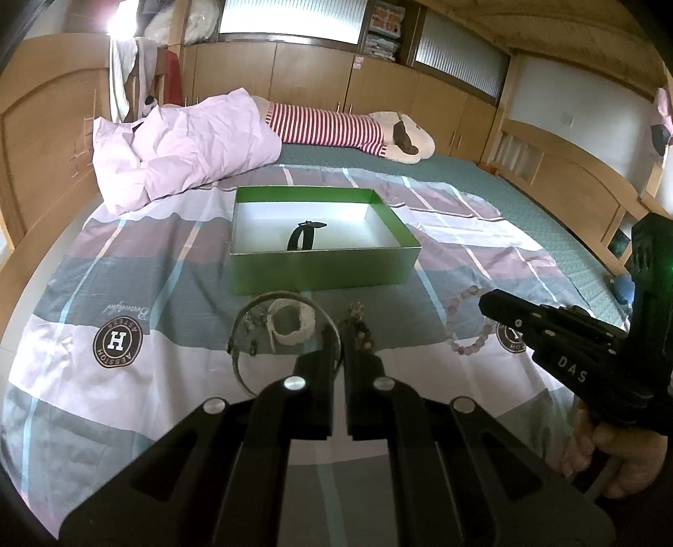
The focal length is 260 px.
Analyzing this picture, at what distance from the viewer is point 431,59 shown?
1.03 metres

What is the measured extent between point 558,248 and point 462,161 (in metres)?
0.91

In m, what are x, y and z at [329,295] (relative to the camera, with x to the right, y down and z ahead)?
(-0.009, 0.040, 0.370)

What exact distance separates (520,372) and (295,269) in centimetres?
37.0

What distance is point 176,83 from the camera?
2.478 feet

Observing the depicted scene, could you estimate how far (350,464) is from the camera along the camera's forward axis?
0.20m

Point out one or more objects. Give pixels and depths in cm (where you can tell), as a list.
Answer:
- rumpled pink quilt (181,147): 49.5 cm
- white bracelet (291,322)
- black clip (301,237)
- thin silver hoop (240,333)
- striped plush toy (358,130): 99.8 cm
- green box (324,269): 34.8 cm

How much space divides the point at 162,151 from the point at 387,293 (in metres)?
0.61

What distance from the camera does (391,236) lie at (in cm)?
45.5

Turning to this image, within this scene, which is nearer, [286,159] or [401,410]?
[401,410]

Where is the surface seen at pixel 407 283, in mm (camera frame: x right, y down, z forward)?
(118, 27, 419)

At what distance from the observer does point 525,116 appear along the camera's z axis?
1093 mm

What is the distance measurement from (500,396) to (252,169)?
2.533 feet

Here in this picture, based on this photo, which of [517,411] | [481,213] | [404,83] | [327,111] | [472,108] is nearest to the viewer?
[517,411]

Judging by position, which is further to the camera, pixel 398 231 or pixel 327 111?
pixel 327 111

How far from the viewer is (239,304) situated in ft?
1.06

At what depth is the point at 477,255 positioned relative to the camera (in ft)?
1.76

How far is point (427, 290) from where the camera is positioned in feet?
1.36
